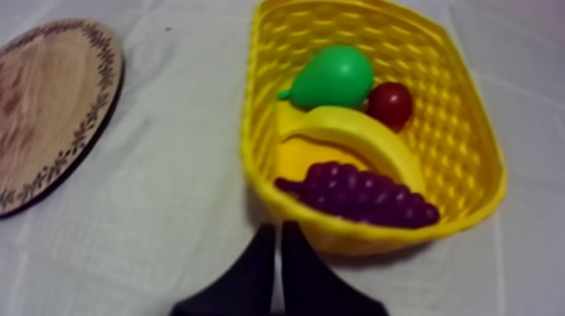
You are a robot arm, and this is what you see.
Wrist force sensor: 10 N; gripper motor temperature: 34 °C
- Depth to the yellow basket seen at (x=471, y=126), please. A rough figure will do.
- Maybe 233 mm.
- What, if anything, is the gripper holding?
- The gripper isn't holding anything.
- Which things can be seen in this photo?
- There is a yellow basket with a green pear-shaped fruit, a small red fruit, a banana and purple grapes in it, a round wooden board, a pale cloth and the dark gripper fingers.
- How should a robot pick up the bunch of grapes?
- Grip gently around the middle
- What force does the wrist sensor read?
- 10 N
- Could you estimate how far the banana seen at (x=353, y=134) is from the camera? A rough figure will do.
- The depth is 280 mm.
